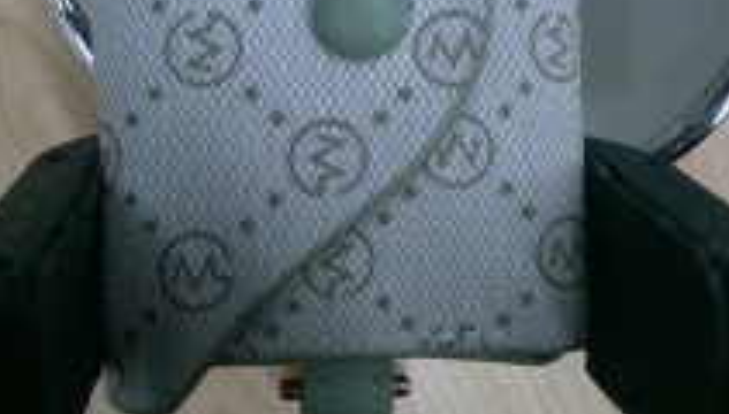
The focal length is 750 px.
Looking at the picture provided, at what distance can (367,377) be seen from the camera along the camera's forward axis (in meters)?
0.09

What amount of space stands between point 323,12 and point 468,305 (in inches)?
1.44

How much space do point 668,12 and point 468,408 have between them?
151 millimetres

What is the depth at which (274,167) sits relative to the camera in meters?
0.08

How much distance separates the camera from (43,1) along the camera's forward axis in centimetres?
18.1

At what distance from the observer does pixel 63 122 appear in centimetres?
19.0

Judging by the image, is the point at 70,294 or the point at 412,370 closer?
the point at 70,294

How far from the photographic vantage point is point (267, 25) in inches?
3.14

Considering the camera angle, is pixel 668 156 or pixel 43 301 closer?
pixel 43 301

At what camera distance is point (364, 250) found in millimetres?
85

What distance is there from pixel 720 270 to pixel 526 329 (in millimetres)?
23

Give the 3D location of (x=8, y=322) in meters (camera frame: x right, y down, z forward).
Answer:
(-0.032, 0.010, 0.065)

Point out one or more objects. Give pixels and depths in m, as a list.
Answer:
- grey pouch (340, 50): 0.081 m

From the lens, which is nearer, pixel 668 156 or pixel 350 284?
pixel 350 284

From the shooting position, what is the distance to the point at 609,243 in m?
0.09

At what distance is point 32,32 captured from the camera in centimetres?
18.2

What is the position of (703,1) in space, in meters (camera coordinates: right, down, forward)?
(0.053, -0.033, 0.123)
